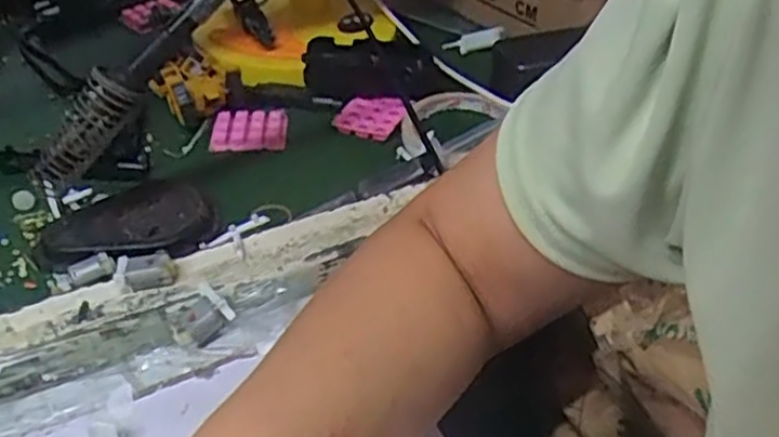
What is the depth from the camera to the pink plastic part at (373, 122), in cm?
63.5
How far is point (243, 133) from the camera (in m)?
0.614
